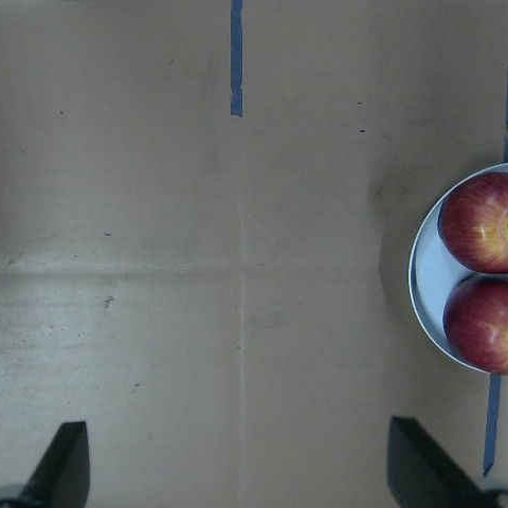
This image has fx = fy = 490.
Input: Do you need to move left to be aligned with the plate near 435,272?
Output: No.
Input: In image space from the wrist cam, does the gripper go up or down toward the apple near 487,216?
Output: Up.
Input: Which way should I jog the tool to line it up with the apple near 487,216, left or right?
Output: Right.
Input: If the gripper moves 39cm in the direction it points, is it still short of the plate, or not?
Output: No.
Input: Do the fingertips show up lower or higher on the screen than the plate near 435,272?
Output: Lower.
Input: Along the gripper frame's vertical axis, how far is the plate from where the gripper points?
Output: Up 1.2cm.
